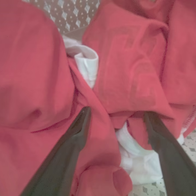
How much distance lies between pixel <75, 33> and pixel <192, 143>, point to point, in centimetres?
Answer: About 19.4 centimetres.
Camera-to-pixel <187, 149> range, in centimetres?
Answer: About 14.9 centimetres.
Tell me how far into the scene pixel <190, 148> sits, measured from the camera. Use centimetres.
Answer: About 14.8 centimetres.
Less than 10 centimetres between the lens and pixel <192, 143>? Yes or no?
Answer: No.
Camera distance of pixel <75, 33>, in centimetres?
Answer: About 15.4 centimetres.
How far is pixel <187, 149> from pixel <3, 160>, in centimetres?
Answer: About 19.1 centimetres.
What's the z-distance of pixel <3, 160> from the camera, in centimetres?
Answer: About 12.5 centimetres.
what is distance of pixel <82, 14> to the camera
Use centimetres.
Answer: About 13.1 centimetres.
